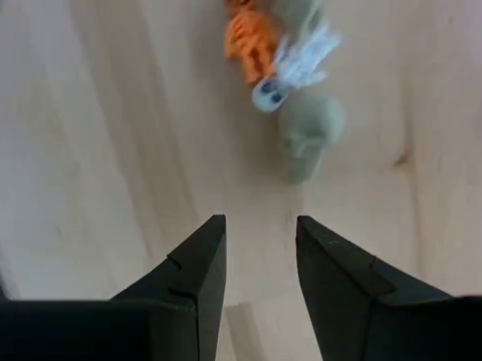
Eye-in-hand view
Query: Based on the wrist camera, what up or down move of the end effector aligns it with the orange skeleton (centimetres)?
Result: up 6.4
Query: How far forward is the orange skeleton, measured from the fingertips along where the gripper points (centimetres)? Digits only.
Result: 2.3
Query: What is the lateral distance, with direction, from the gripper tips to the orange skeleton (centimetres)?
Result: left 0.5
